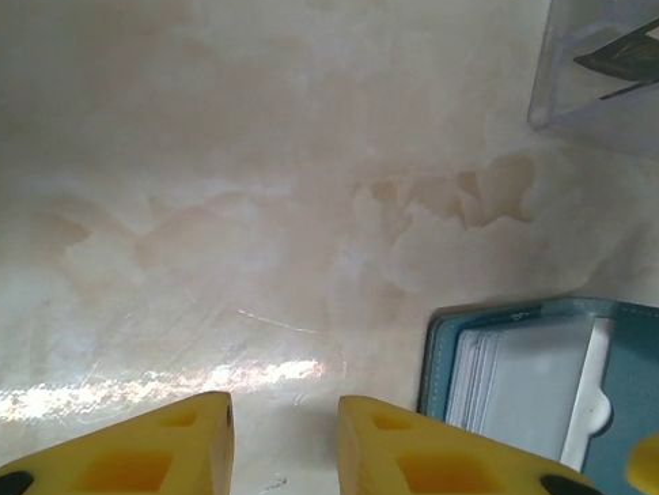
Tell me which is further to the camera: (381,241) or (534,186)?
(534,186)

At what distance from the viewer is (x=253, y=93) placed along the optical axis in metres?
0.14

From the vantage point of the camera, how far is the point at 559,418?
23.9 centimetres

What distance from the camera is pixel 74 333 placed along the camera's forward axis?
13.2cm

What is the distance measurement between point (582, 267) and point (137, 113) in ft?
0.65

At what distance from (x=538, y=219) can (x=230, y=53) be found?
14.1 cm

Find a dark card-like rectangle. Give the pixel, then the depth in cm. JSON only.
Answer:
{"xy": [642, 52], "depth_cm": 18.8}

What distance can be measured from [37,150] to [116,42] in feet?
0.10

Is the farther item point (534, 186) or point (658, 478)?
point (534, 186)

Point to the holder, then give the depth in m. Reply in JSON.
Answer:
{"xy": [536, 371], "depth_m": 0.223}

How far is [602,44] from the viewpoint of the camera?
0.19 metres

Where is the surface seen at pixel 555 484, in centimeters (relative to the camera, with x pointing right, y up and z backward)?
(2.6, -2.7, -6.5)

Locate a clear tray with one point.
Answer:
(576, 71)

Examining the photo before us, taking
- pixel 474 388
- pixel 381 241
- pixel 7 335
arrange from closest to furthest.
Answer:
pixel 7 335
pixel 381 241
pixel 474 388

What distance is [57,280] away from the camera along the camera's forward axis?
12.6cm

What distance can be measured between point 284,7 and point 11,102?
7.3 centimetres

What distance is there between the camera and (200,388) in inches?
6.11

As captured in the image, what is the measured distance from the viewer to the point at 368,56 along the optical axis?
6.22 inches

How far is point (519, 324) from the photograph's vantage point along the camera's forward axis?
0.709ft

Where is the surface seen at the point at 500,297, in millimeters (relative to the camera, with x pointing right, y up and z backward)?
(67, -19, -217)
